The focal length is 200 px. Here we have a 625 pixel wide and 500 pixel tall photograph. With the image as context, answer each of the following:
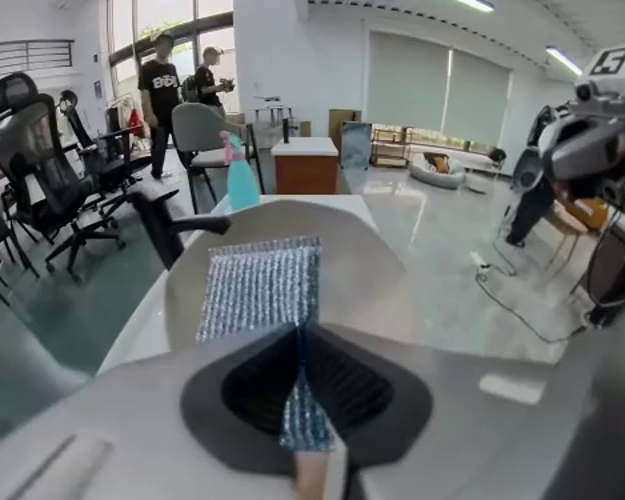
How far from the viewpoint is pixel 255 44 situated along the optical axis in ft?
7.885

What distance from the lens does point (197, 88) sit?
72.44 inches

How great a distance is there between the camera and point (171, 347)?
178 millimetres

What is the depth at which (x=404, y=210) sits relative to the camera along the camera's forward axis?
2249mm

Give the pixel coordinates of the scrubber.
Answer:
[260, 291]

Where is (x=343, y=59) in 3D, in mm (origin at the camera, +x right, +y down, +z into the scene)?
(622, -3412, 2667)

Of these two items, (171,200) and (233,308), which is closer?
(233,308)

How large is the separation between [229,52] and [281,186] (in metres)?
3.896

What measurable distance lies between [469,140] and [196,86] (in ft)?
18.293

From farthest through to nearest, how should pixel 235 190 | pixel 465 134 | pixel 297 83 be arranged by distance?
pixel 465 134
pixel 297 83
pixel 235 190

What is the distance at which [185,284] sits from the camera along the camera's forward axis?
9.89 inches

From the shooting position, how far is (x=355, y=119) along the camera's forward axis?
10.793ft

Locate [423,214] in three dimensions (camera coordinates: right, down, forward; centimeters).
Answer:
(131.5, -40.0, 220.3)

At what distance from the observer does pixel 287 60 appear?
264.1 centimetres

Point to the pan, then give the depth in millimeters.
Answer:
(385, 282), 278 millimeters

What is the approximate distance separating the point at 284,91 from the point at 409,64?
254.3 centimetres

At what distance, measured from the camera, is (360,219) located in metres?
0.308

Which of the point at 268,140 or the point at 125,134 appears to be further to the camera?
the point at 268,140

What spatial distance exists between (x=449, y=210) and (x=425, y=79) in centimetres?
294.1
